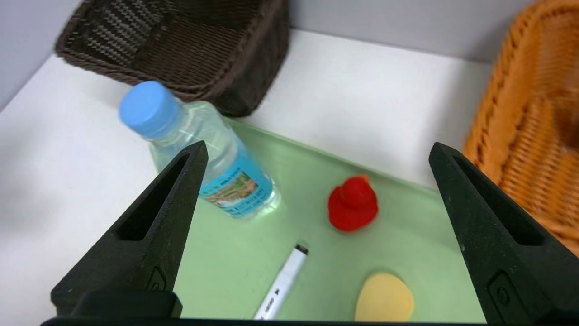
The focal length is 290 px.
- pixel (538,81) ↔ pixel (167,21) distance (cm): 51
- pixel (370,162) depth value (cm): 31
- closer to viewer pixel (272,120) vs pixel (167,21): pixel (272,120)
